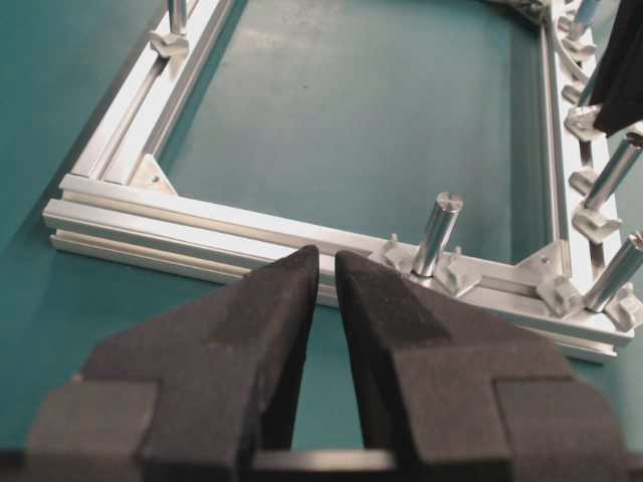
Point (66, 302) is 0.000 m above the table.
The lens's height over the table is 0.290 m.
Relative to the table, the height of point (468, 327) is 0.228 m.
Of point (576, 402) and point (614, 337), point (614, 337) is lower.
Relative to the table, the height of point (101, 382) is 0.231 m.
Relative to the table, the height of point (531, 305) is 0.023 m.
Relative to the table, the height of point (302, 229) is 0.025 m.
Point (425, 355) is 0.232 m above the table.
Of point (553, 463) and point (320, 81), point (553, 463) is higher.
